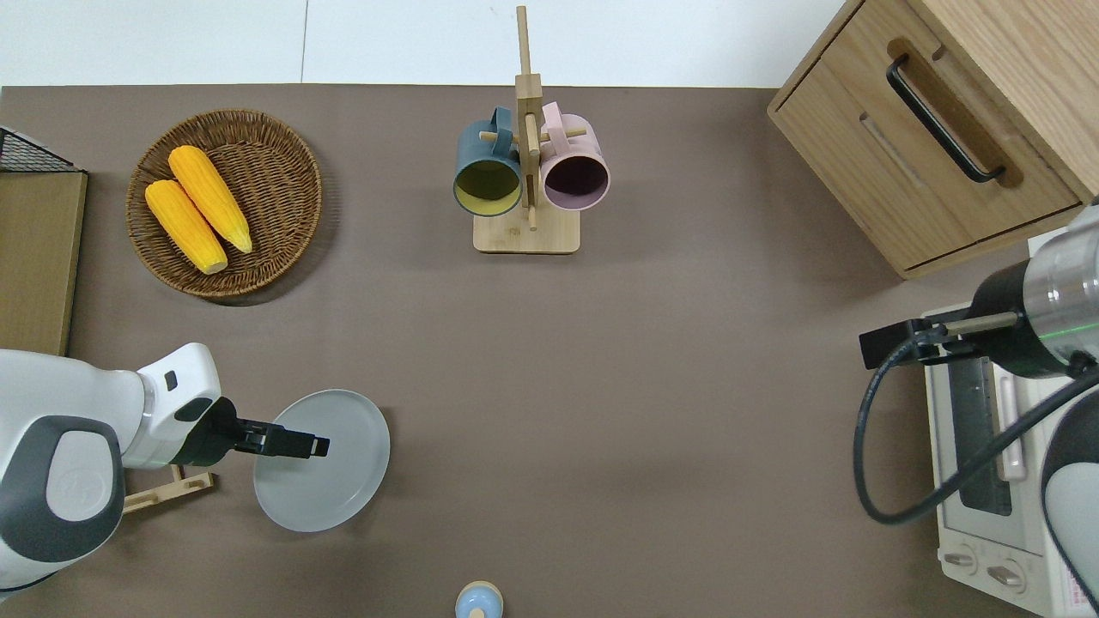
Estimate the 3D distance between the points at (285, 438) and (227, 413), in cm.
6.2
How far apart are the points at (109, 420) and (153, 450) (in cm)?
5.2
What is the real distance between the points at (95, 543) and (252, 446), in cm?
18.0
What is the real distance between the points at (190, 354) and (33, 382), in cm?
11.9
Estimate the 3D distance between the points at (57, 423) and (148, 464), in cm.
11.1
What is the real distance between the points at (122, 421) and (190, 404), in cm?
5.1
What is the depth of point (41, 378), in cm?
46.7
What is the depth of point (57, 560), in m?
0.433
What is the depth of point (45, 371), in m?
0.473
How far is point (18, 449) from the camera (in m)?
0.434
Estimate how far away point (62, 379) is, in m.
0.481
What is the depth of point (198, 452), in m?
0.587
